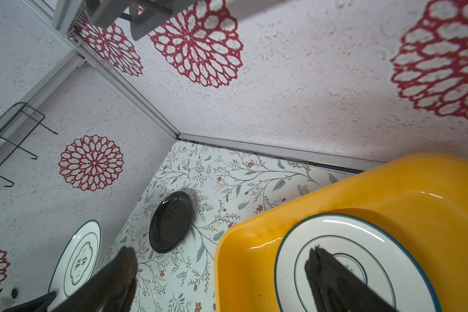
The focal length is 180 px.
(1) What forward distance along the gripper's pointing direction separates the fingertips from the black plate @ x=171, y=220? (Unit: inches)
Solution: 11.8 inches
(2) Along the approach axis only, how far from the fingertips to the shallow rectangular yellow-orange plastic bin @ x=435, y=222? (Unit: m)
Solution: 0.107 metres
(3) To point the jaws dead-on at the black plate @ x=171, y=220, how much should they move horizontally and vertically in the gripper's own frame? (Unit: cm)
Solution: left 14.2 centimetres, then down 27.2 centimetres
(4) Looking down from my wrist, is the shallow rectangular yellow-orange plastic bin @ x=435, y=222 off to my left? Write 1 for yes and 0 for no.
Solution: 0
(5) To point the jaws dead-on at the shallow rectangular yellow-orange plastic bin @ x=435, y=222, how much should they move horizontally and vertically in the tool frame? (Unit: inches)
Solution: right 10.8 inches, then down 3.5 inches
